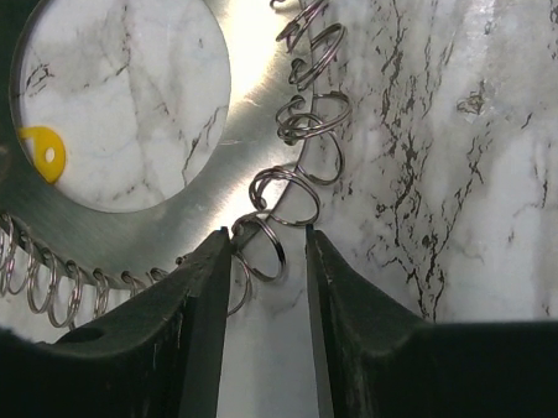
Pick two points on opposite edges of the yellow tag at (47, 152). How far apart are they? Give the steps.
Real size ≈ 2.1 cm
Edge pixels: (34, 127), (60, 176)
Apparent size = sqrt((60 - 34)^2 + (176 - 127)^2) = 55 px
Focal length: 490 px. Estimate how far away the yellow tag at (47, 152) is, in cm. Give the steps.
Distance = focal length * real size / apparent size = 490 * 2.1 / 55 = 18.7 cm
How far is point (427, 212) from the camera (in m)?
0.14
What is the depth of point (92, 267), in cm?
17.4
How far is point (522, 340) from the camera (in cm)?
3.3
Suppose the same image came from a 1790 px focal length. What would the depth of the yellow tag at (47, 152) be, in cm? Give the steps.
Distance = focal length * real size / apparent size = 1790 * 2.1 / 55 = 68.3 cm
